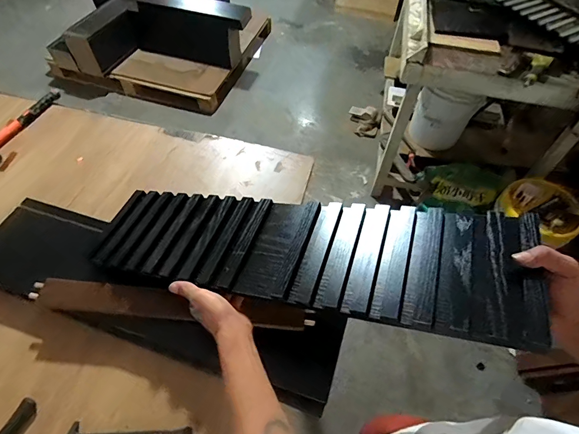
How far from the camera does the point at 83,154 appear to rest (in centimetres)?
88.8

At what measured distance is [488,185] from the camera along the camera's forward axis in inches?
75.97

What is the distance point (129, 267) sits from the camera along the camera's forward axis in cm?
58.9

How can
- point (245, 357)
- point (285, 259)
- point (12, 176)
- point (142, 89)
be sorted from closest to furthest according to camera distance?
point (245, 357), point (285, 259), point (12, 176), point (142, 89)

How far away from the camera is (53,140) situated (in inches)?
36.08

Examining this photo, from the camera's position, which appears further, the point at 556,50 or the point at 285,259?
the point at 556,50

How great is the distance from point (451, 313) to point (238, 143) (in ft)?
2.18

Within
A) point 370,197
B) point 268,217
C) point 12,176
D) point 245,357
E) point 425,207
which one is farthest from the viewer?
point 370,197

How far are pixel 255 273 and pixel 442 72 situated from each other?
124.6cm

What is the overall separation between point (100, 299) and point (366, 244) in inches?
17.67

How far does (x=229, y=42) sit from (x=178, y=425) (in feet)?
7.74

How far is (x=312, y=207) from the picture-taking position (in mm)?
562

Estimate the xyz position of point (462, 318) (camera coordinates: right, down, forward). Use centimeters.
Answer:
(18.9, 11.1, 39.3)

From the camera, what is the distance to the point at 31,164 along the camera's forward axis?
0.87 meters

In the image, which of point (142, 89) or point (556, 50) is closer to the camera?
point (556, 50)

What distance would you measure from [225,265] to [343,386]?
3.755 feet

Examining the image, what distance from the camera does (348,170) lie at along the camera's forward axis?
2.15 meters

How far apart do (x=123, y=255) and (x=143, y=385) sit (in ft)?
0.71

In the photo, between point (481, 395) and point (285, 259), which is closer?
point (285, 259)

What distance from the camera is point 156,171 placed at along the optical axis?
0.87 meters

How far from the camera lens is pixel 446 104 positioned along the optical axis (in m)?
1.86

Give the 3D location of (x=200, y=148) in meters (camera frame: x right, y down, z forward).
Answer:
(-0.223, -0.172, 0.902)

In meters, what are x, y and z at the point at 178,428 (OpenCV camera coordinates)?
(-0.164, 0.314, 0.532)
